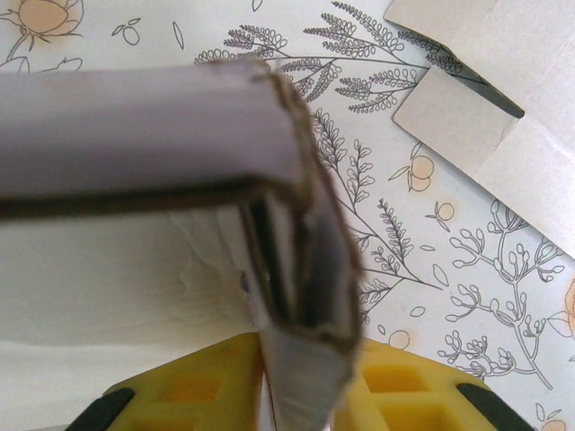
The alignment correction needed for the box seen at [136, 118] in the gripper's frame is 4.3 cm left and 5.6 cm up.
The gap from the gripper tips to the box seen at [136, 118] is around 7.5 cm.
